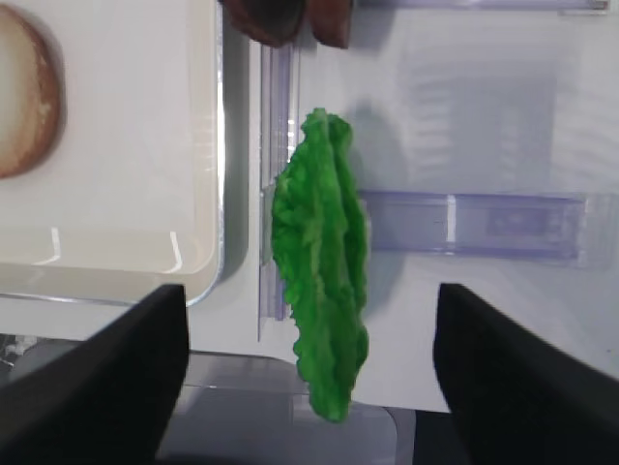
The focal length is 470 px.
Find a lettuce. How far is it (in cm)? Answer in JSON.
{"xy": [319, 239], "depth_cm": 13.9}
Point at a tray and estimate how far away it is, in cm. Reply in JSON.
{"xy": [117, 218], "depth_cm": 27.2}
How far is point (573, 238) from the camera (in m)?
0.25
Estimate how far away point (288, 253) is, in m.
0.24
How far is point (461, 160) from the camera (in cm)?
24.9
